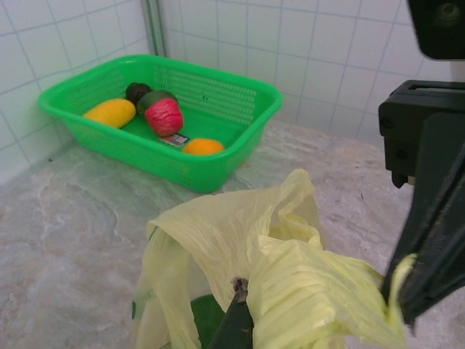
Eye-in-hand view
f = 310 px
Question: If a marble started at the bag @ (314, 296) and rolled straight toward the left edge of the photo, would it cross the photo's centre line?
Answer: yes

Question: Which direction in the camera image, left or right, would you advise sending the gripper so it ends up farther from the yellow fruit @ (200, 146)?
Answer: right

